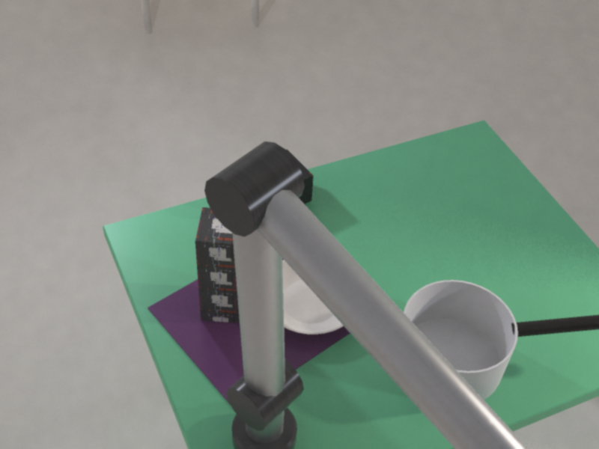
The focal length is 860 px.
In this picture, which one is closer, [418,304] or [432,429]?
[432,429]

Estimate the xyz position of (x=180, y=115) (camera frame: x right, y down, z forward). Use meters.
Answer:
(-0.380, -0.347, 2.745)

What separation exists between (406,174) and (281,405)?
2.121 feet

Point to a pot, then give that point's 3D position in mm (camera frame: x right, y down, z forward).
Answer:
(478, 329), at (288, 169, 1386)

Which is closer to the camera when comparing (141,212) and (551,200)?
(551,200)

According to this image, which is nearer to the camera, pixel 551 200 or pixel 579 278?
pixel 579 278

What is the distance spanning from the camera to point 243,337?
104.3 cm

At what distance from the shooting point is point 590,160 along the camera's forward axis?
267.6 centimetres

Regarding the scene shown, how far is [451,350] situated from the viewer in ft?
4.448

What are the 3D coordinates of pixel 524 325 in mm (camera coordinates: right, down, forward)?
(334, 149, 1280)

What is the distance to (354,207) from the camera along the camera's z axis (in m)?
1.568

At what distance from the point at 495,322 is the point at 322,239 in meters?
0.576

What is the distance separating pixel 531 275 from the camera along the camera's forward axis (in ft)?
4.835

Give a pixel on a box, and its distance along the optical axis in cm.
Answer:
[216,270], 128.5 cm

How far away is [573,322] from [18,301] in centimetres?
147.1

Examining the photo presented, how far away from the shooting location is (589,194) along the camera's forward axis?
257.3cm

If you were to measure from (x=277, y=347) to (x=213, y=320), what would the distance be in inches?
13.49

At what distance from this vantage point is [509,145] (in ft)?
8.889

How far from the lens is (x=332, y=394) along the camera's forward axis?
4.255 ft
